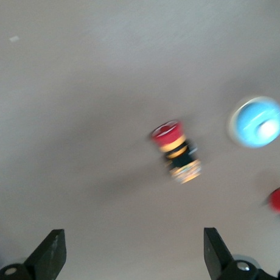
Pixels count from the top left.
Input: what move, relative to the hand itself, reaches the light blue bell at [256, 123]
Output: 14.2 centimeters to the right, 7.4 centimeters up and 12.9 centimeters forward
